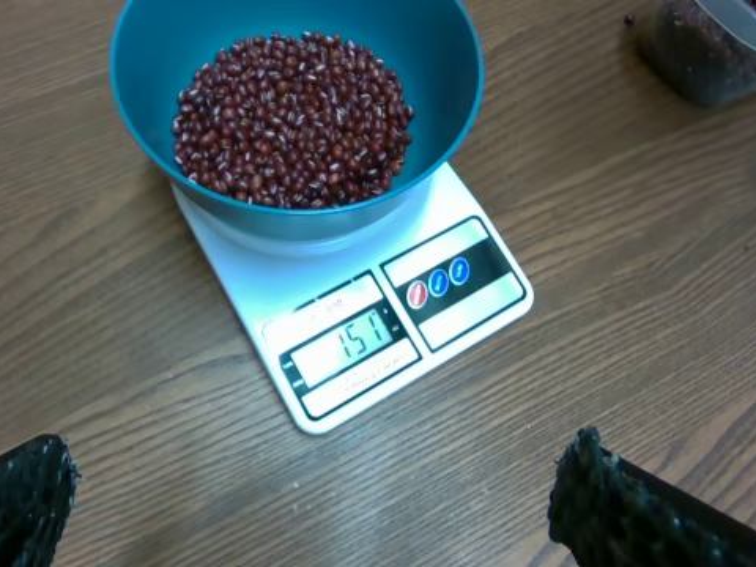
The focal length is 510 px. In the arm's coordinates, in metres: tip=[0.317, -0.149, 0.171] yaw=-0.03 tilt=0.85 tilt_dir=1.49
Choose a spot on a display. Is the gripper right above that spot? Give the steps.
Display: pixel (361, 336)
Going straight down, the gripper lands at: (301, 485)
Gap right in the image ~ 0.030 m
Gap up in the image ~ 0.073 m
Image right, in the arm's axes = (cos(yaw), sin(yaw)) = (cos(-0.03), sin(-0.03)) = (1.000, -0.030)
Image up, in the arm's axes = (-sin(yaw), cos(yaw)) = (0.030, 1.000)
Move = gap right * image right + gap up * image up = 0.030 * (1.000, -0.030) + 0.073 * (0.030, 1.000) = (0.032, 0.072) m
New position = tip + move = (0.317, -0.149) + (0.032, 0.072) = (0.349, -0.077) m
Length of the move = sqrt(0.032**2 + 0.072**2) = 0.079 m
Lined up (within 0.02 m)? 0.079 >= 0.02, so no
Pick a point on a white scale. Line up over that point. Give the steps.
White scale: pixel (364, 304)
Going straight down, the gripper lands at: (301, 485)
Gap right in the image ~ 0.031 m
Gap up in the image ~ 0.090 m
Image right, in the arm's axes = (cos(yaw), sin(yaw)) = (cos(-0.03), sin(-0.03)) = (1.000, -0.030)
Image up, in the arm's axes = (-sin(yaw), cos(yaw)) = (0.030, 1.000)
Move = gap right * image right + gap up * image up = 0.031 * (1.000, -0.030) + 0.090 * (0.030, 1.000) = (0.034, 0.089) m
New position = tip + move = (0.317, -0.149) + (0.034, 0.089) = (0.351, -0.060) m
Length of the move = sqrt(0.034**2 + 0.089**2) = 0.095 m
Lined up already (within 0.02 m)? 0.095 >= 0.02, so no
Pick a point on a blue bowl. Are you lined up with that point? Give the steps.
Blue bowl: pixel (172, 32)
Going straight down, the gripper lands at: (301, 485)
Gap right in the image ~ -0.071 m
Gap up in the image ~ 0.213 m
Image right, in the arm's axes = (cos(yaw), sin(yaw)) = (cos(-0.03), sin(-0.03)) = (1.000, -0.030)
Image up, in the arm's axes = (-sin(yaw), cos(yaw)) = (0.030, 1.000)
Move = gap right * image right + gap up * image up = -0.071 * (1.000, -0.030) + 0.213 * (0.030, 1.000) = (-0.065, 0.215) m
New position = tip + move = (0.317, -0.149) + (-0.065, 0.215) = (0.252, 0.066) m
Length of the move = sqrt((-0.065)**2 + 0.215**2) = 0.225 m
Lined up (within 0.02 m)? 0.225 >= 0.02, so no
